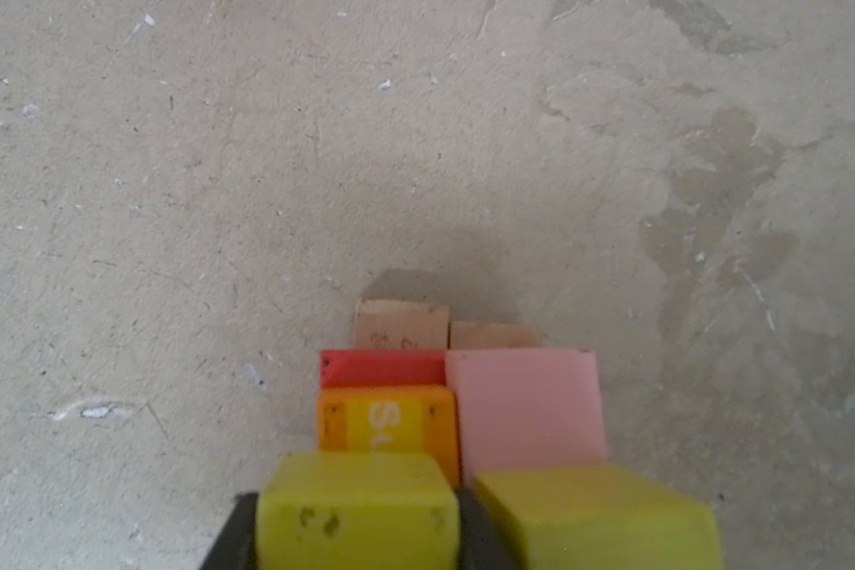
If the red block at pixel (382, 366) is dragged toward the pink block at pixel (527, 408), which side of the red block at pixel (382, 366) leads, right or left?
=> right
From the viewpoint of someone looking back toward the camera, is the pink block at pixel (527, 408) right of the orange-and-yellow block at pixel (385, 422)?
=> no
